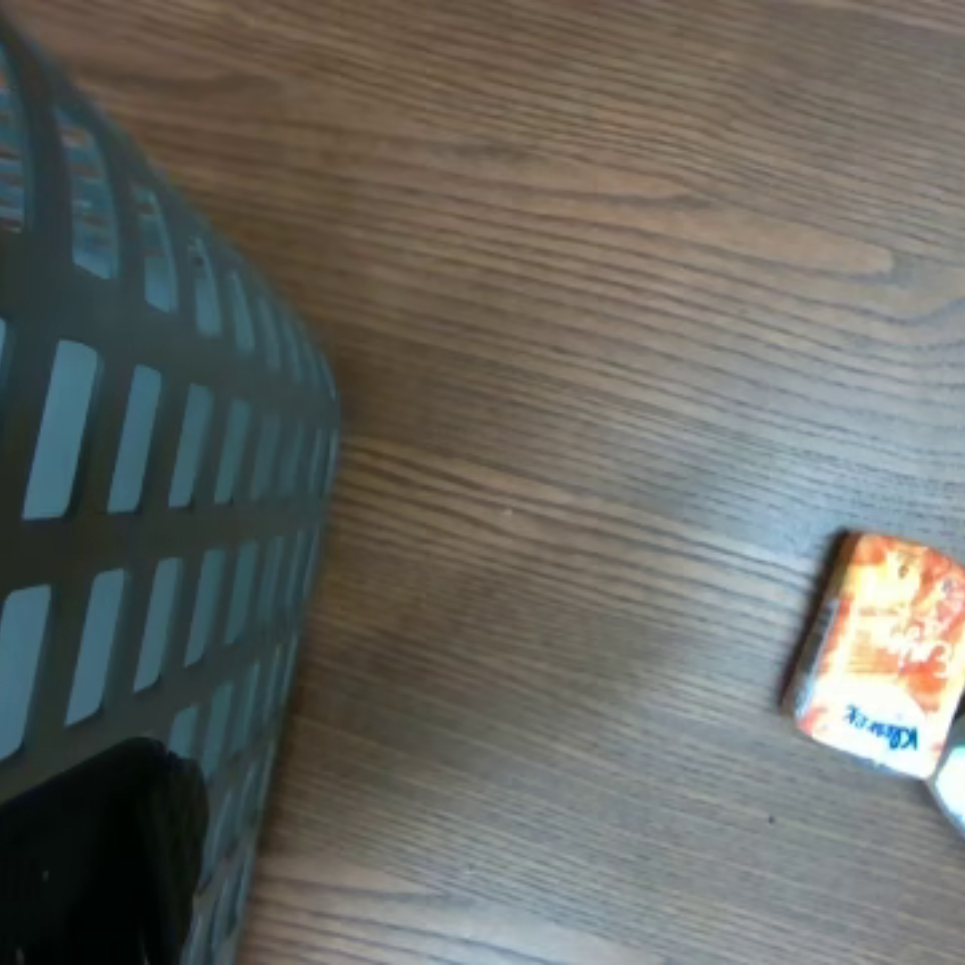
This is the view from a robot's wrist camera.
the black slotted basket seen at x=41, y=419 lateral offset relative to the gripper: Left: 3.0 inches.
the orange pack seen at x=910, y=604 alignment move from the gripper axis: Right: 4.3 inches, down: 3.9 inches.
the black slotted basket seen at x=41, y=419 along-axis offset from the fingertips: 1.6 inches.
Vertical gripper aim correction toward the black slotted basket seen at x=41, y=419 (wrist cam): Up.
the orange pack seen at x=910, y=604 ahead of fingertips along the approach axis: 7.3 inches.
